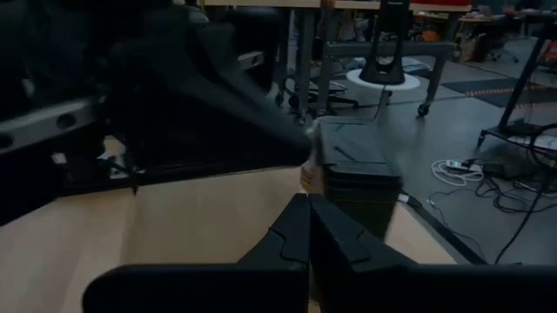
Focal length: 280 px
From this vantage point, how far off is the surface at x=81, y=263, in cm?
33.2 centimetres
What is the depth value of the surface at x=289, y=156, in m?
0.117 metres
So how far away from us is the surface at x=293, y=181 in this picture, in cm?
24.2 centimetres
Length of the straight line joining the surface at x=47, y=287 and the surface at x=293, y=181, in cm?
30.0 centimetres
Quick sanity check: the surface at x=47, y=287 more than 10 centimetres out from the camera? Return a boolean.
True
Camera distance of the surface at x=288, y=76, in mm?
2574 millimetres
